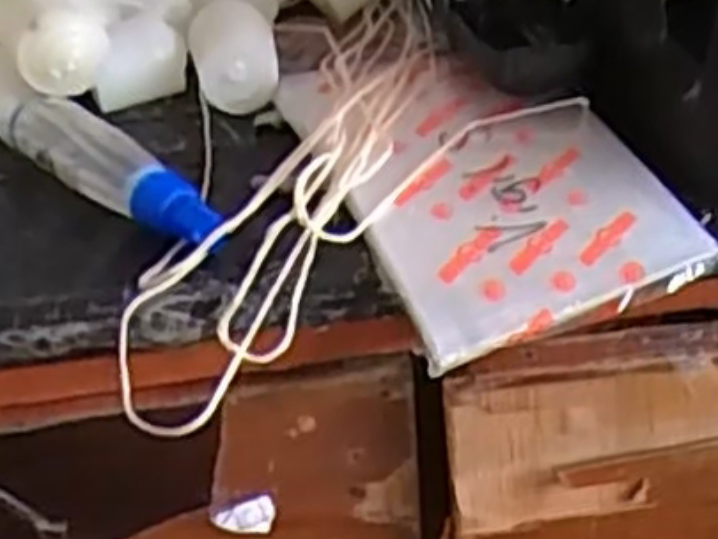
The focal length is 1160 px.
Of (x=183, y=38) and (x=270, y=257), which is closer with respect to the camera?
(x=270, y=257)

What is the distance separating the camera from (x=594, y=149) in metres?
0.470

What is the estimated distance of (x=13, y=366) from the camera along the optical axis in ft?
1.413

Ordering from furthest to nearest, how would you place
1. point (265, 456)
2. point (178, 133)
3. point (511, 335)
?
point (178, 133)
point (265, 456)
point (511, 335)

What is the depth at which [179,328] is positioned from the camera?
42.5cm

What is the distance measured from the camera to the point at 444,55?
1.769 feet

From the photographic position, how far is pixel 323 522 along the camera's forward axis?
0.474 m

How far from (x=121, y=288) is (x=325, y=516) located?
12.4cm

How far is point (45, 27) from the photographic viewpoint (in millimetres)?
485

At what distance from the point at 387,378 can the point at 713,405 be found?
0.414 feet

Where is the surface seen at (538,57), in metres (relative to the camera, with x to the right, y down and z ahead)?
(0.076, -0.090, 0.489)

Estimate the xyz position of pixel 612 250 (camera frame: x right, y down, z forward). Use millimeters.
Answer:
(95, -7, 427)

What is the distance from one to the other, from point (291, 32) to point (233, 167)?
10.9 centimetres

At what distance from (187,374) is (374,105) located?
0.451 ft

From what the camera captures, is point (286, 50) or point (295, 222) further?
point (286, 50)

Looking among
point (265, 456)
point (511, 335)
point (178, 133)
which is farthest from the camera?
point (178, 133)

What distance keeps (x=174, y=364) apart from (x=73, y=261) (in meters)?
0.056

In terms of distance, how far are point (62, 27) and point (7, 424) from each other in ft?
0.529

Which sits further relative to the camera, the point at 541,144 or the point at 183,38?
the point at 183,38

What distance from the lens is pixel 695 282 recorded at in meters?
0.436

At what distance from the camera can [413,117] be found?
49.2cm

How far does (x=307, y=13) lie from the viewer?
0.606 metres

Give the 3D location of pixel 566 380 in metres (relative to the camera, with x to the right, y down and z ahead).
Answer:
(0.078, 0.042, 0.430)
